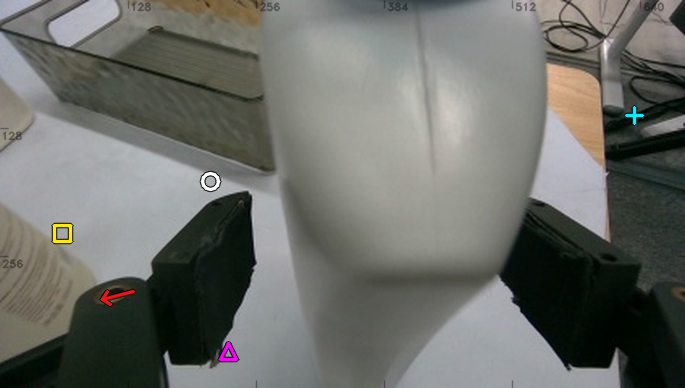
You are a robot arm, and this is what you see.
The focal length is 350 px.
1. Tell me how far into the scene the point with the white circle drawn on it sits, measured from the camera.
Roughly 29.0 cm.
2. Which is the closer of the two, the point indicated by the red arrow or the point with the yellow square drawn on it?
The point indicated by the red arrow.
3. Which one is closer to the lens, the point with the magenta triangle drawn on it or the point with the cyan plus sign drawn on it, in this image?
The point with the magenta triangle drawn on it.
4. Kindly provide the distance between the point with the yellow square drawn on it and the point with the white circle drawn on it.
Roughly 11.3 cm.
